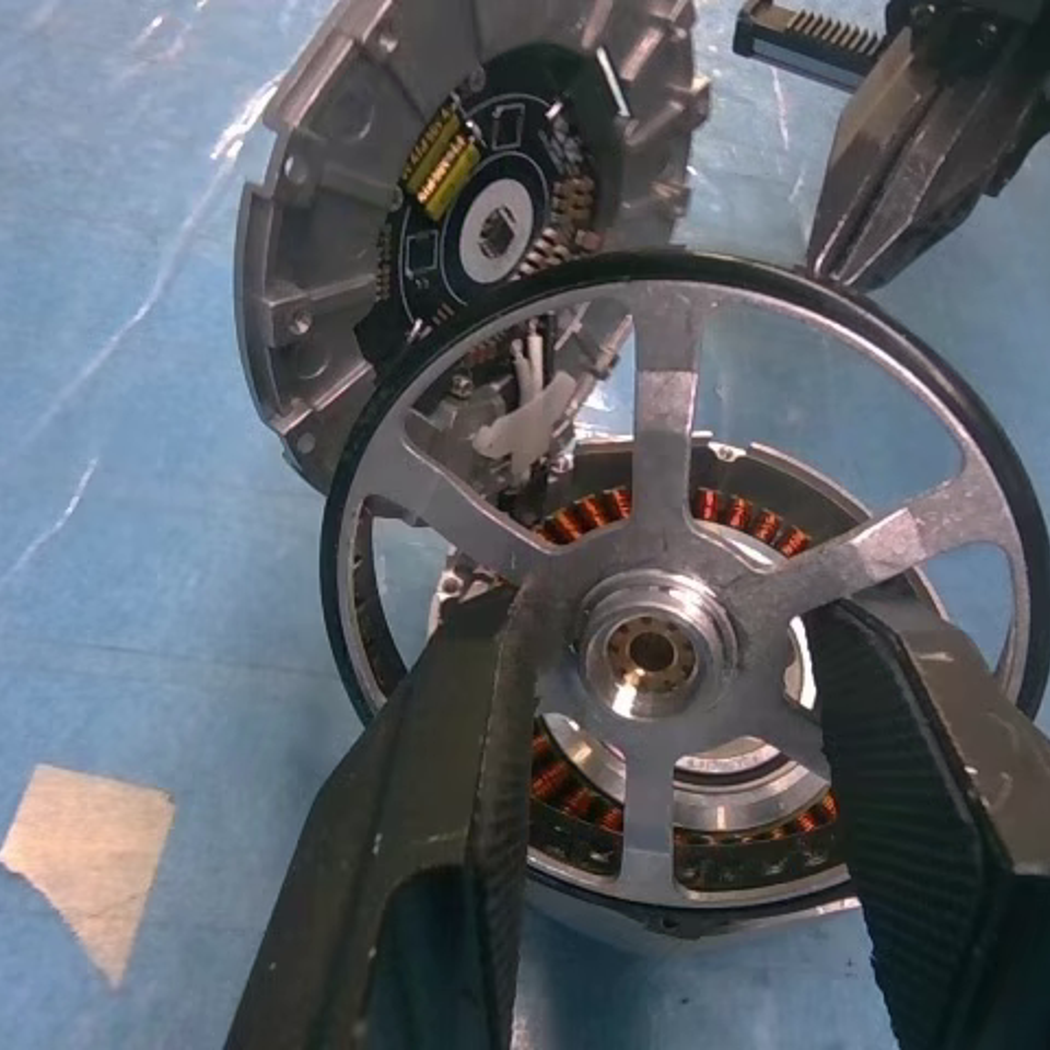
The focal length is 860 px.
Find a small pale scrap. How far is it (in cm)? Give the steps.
Pixel: (84, 841)
Opposite edges: (3, 846), (149, 892)
Size in the image = sqrt((149 - 3)^2 + (892 - 846)^2) = 153 px
Real size ≈ 2.5 cm
Depth = focal length * real size / size in the image = 860 * 2.5 / 153 = 14.1 cm
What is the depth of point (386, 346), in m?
0.124
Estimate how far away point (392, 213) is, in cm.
11.2
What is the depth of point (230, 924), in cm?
14.1
